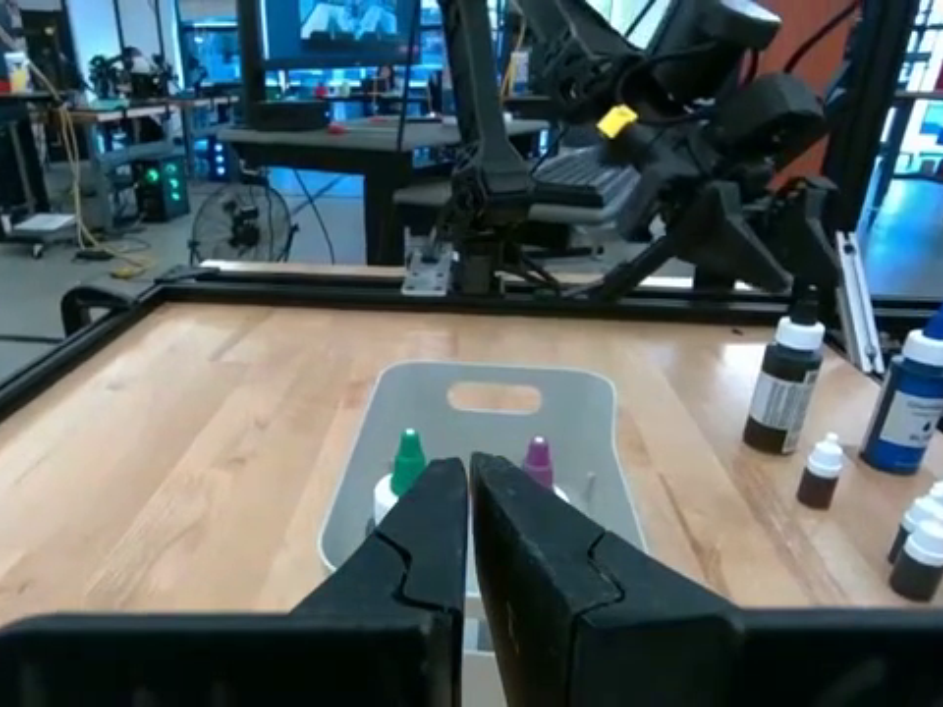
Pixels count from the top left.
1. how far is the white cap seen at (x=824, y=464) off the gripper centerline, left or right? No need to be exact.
Estimate: 252 mm to the right.
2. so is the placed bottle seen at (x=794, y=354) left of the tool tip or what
nope
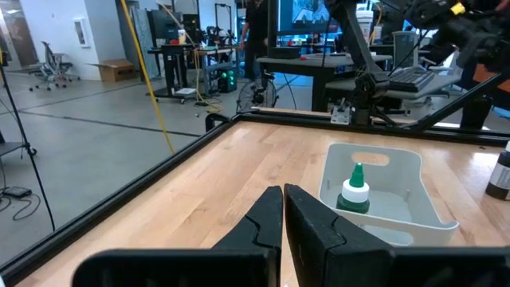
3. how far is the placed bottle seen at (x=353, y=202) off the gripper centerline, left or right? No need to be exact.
Estimate: 94 mm to the right.
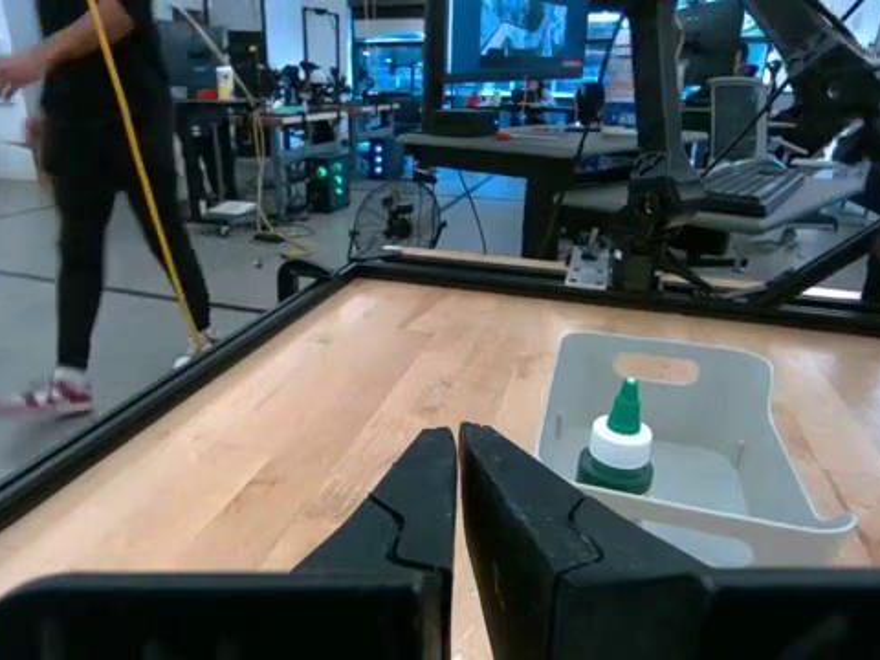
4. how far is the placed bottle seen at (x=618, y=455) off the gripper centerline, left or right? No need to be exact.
Estimate: 93 mm to the right.
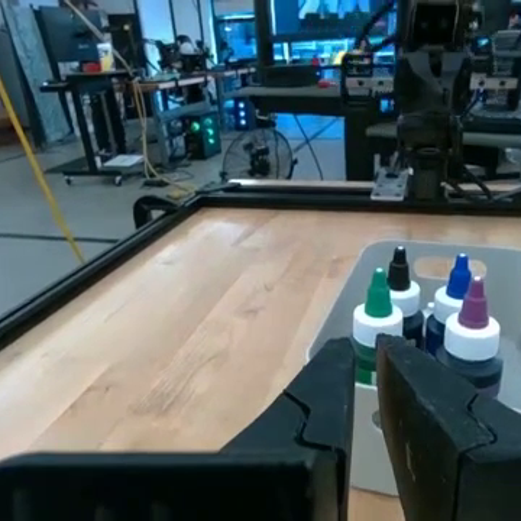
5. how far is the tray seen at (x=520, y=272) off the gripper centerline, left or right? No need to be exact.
Estimate: 149 mm to the right.
